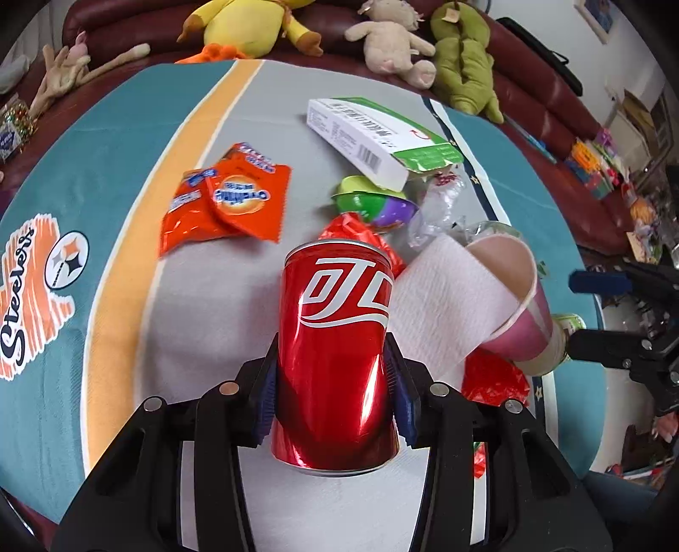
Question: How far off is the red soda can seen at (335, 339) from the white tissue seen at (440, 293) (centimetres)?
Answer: 7.9 cm.

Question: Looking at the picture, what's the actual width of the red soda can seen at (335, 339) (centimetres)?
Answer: 4.1 cm.

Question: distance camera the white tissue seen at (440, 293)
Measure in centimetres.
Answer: 14.1 cm.

